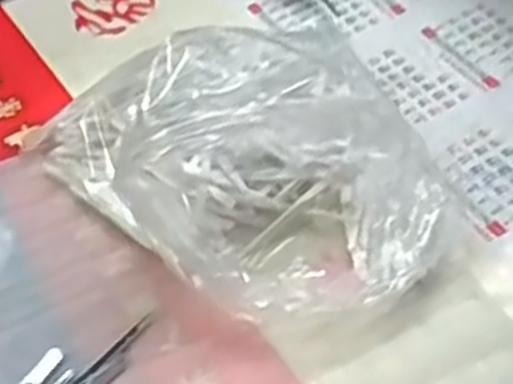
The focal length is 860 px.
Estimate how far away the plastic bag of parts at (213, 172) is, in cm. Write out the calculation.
Edges: (43, 167), (436, 167)
Real size: about 19.3 cm
Size in the image = 436 - 43 = 393 px
Distance from the camera = focal length * real size / size in the image = 860 * 19.3 / 393 = 42.2 cm
